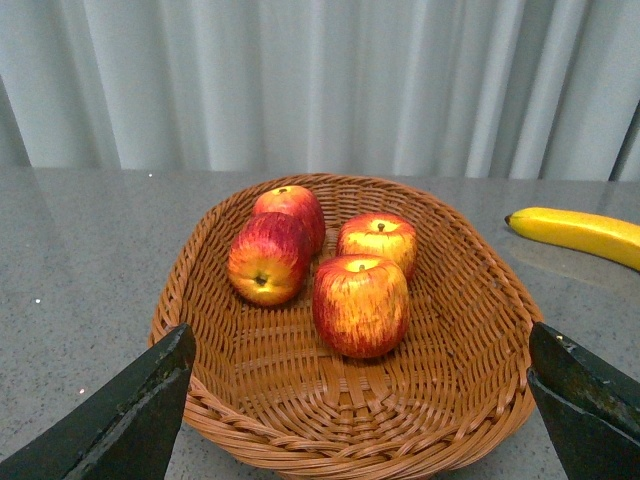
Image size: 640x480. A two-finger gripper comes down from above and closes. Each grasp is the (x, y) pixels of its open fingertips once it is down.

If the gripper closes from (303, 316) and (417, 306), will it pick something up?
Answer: Yes

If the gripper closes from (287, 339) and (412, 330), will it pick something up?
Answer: No

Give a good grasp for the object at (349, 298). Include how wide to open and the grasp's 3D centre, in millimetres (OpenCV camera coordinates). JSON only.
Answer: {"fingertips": [[297, 299], [423, 310]], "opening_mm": 88, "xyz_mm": [28, 41, 278]}

